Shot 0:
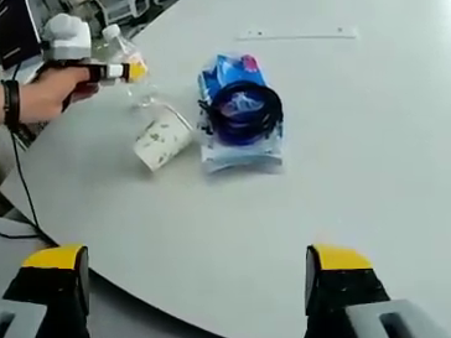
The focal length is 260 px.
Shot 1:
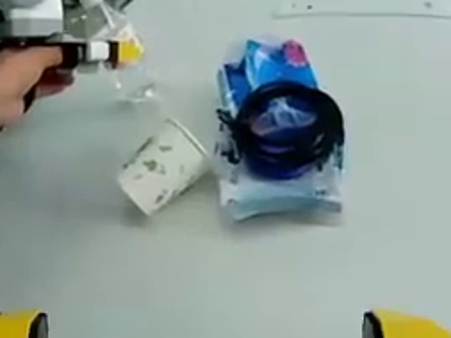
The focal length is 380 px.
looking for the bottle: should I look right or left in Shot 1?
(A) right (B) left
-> (B)
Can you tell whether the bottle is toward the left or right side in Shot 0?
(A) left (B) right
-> (A)
